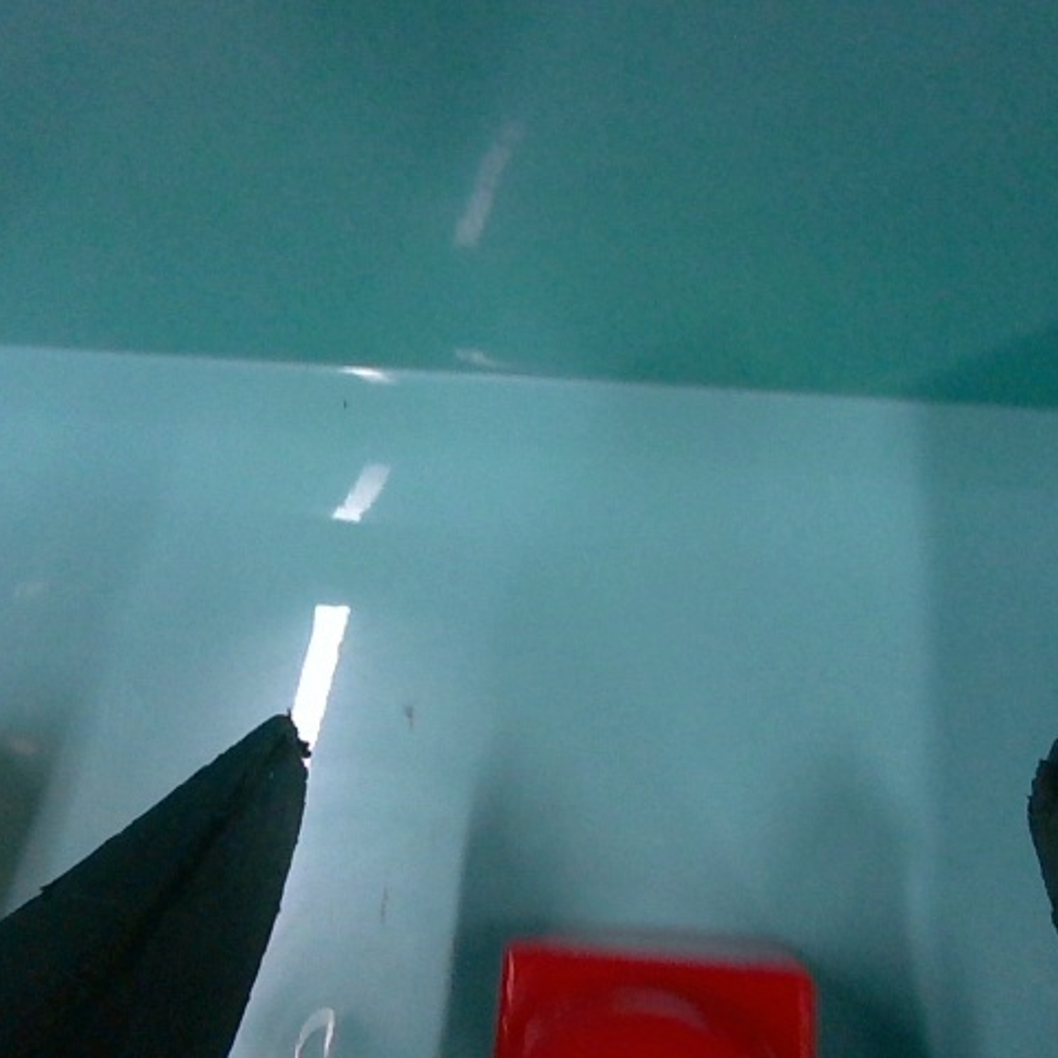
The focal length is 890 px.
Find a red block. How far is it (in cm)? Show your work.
Position in the image: (576, 997)
Endpoints: (501, 998), (812, 998)
Size in pixels = 812 - 501 = 311 px
Actual size: about 3.3 cm
Distance = focal length * actual size / size in pixels = 890 * 3.3 / 311 = 9.4 cm
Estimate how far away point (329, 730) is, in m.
0.134
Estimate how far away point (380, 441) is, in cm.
15.0
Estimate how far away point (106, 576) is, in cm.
14.8
